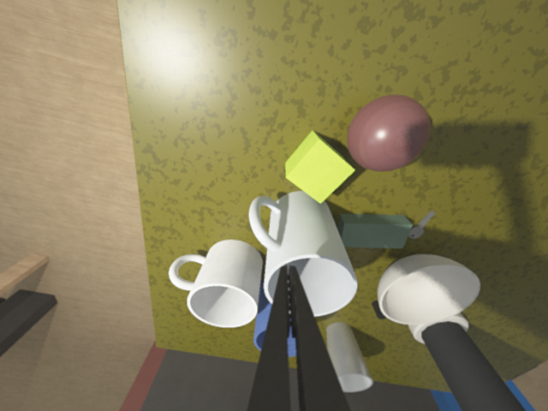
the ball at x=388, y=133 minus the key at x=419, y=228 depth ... -11.4 cm
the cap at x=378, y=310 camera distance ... 34.0 cm
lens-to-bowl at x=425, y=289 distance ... 32.0 cm
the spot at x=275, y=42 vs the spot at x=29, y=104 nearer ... the spot at x=275, y=42
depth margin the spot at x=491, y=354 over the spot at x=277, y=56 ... 23.8 cm
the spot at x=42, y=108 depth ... 78.9 cm
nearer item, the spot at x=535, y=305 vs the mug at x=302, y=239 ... the mug at x=302, y=239
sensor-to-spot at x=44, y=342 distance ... 170.9 cm
